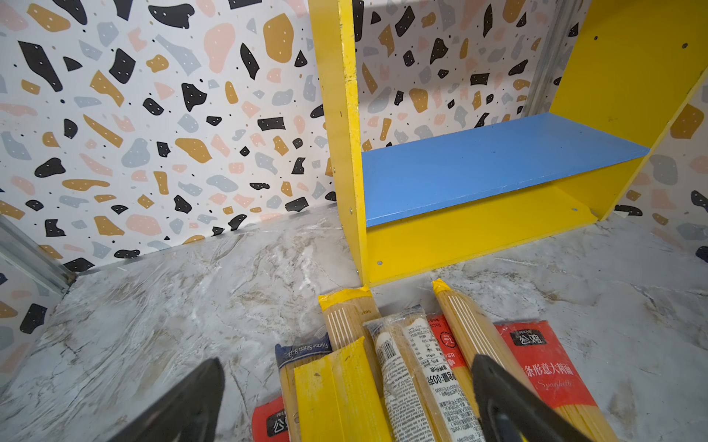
Suppose a robot labels objects in order along a horizontal pass, and the red pack @ [532, 341] gets a later label than the yellow-ended pack @ [340, 409]. Did it start at the left or right?
Left
Answer false or true: in the wrist camera view, the gripper is to the right of the red pack @ [532, 341].
False
